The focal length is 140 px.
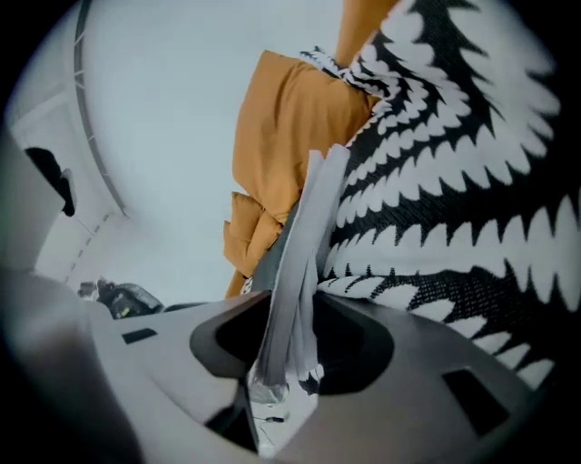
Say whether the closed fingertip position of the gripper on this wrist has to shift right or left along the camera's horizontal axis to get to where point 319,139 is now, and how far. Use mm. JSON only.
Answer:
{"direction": "right", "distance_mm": 70}

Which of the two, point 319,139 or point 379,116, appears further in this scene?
point 319,139

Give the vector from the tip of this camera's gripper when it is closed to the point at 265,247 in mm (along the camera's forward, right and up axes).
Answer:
(636, -142, -67)

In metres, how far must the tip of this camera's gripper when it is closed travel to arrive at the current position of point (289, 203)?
0.378

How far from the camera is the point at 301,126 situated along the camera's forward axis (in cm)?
29.0

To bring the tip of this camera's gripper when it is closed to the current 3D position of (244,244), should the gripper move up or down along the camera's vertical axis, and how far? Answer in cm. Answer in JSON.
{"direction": "down", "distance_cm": 7.4}

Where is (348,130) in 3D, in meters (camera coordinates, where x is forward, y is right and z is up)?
(0.249, 0.120, 0.208)

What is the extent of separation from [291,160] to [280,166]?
0.166 feet

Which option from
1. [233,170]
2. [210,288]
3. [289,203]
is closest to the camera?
[289,203]

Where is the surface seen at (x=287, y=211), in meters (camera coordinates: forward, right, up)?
(0.496, -0.019, 0.053)

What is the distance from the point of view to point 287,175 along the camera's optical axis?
1.285 feet

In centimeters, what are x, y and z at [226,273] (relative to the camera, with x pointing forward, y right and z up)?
(142.4, -75.0, -53.7)

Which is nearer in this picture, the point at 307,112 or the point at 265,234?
the point at 307,112

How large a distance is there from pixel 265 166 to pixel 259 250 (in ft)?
1.690

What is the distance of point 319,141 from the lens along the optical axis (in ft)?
0.969

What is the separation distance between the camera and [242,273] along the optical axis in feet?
3.986

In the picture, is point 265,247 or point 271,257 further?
point 265,247

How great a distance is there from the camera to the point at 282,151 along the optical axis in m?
0.358

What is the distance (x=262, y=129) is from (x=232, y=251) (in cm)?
93.2

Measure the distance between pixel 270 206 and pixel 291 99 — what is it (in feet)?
1.225

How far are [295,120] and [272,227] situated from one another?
1.477 ft

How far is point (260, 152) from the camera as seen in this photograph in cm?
39.8

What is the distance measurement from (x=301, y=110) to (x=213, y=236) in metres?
1.308

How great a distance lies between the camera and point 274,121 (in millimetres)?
325

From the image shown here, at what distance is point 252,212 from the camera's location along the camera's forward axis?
685 millimetres

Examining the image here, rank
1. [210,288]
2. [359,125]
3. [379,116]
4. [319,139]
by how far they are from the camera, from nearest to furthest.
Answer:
1. [379,116]
2. [359,125]
3. [319,139]
4. [210,288]

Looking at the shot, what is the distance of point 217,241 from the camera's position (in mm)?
1266
